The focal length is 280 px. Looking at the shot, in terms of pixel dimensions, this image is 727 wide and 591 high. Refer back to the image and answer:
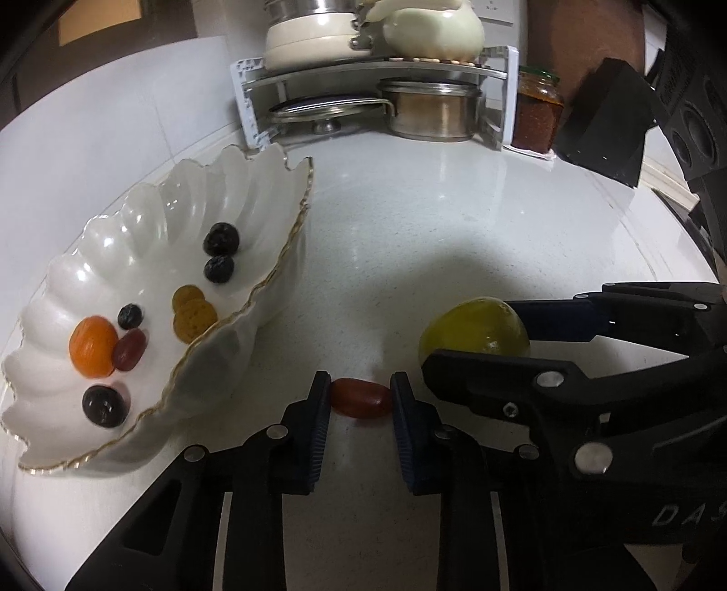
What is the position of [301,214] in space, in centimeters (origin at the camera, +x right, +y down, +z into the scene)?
(-2.2, -3.6, 10.1)

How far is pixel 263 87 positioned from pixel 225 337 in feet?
1.619

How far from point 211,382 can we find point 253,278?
0.096 meters

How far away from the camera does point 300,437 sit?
78mm

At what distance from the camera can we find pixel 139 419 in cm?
6.2

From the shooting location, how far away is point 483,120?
1.216ft

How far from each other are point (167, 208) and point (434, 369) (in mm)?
274

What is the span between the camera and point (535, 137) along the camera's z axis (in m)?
0.306

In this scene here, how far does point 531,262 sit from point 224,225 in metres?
0.230

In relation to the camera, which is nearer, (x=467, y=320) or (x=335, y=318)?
(x=467, y=320)

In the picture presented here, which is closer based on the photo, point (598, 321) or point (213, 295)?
point (598, 321)

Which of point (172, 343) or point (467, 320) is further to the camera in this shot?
point (172, 343)

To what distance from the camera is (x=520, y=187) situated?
0.254m

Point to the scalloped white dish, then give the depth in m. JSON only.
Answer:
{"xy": [150, 237], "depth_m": 0.212}

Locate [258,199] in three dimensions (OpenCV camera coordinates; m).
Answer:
(-0.078, -0.083, 0.192)

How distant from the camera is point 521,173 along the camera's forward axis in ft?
0.921

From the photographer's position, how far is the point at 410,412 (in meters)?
0.091

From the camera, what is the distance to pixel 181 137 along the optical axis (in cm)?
29.1
